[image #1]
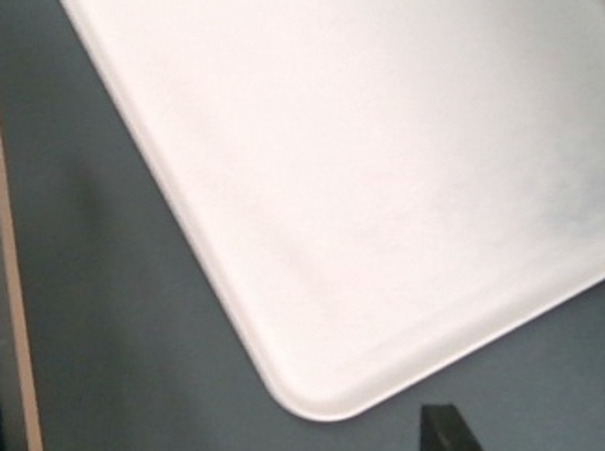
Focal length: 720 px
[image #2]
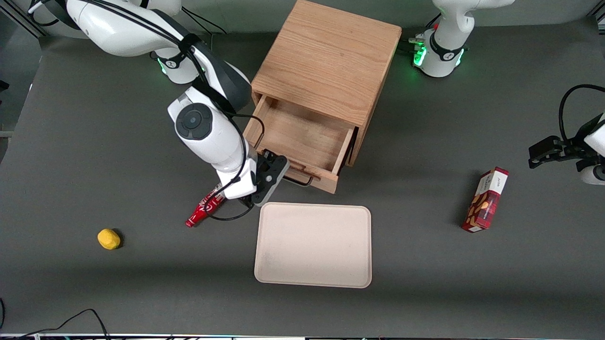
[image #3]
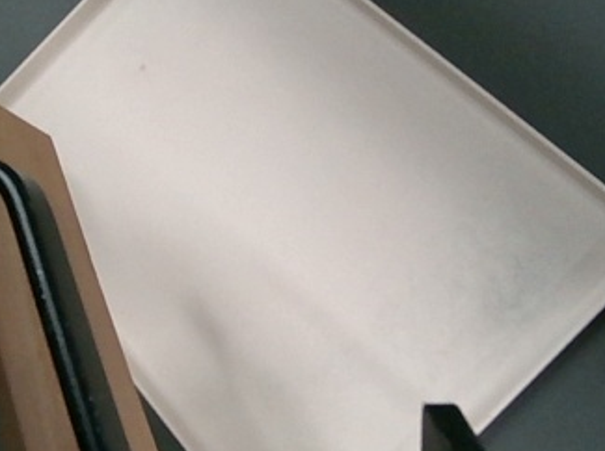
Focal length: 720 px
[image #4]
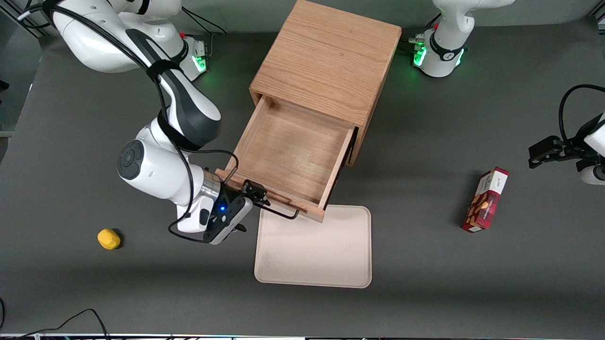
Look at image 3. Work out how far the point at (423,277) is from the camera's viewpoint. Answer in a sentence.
The point at (423,277) appears at a camera distance of 420 mm.
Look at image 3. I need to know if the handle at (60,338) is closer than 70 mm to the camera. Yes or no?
no
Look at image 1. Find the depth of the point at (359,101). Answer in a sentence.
The point at (359,101) has a depth from the camera of 402 mm.
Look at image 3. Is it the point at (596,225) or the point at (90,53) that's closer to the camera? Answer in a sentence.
Between the point at (596,225) and the point at (90,53), the one more in the foreground is the point at (596,225).
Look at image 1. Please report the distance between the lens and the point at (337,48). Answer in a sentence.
The z-distance from the camera to the point at (337,48) is 402 mm.
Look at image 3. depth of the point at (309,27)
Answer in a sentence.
Relative to the camera, the point at (309,27) sits at a depth of 462 mm.
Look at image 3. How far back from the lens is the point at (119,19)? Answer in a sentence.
Looking through the camera, the point at (119,19) is about 495 mm away.
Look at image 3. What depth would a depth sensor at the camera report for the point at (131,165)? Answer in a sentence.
Looking through the camera, the point at (131,165) is about 472 mm away.
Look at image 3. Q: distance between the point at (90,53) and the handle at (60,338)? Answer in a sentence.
The direct distance between the point at (90,53) and the handle at (60,338) works out to 370 mm.
